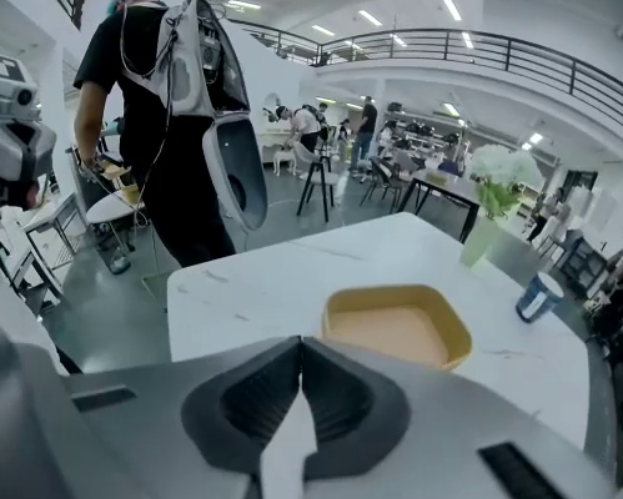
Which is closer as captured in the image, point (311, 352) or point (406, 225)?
point (311, 352)

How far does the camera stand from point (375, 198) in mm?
2852

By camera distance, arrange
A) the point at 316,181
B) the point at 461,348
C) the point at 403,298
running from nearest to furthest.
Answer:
the point at 461,348 < the point at 403,298 < the point at 316,181

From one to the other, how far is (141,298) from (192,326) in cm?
128.2

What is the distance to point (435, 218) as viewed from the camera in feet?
8.39

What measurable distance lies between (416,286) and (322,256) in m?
0.18

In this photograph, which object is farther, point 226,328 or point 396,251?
point 396,251

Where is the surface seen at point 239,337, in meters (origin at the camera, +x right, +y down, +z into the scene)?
(-0.092, 0.114, 0.221)

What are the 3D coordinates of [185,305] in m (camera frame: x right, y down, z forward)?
(-0.188, 0.084, 0.244)

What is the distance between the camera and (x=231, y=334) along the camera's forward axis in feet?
0.73

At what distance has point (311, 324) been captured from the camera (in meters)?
0.25

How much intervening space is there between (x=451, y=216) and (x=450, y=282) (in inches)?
125.76

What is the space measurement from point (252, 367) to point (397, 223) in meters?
0.55

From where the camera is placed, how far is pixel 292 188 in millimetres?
2791

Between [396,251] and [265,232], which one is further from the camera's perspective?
[265,232]

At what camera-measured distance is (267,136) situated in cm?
321.2

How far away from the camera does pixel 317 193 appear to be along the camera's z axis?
269.9cm

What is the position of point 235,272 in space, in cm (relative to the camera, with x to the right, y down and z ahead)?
(-13.2, 4.1, 31.1)

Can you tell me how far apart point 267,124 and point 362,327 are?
160.08 inches

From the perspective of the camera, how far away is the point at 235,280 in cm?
29.7

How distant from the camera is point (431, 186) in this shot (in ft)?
3.92

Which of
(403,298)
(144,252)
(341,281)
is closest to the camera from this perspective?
(403,298)

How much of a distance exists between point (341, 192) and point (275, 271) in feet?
9.11
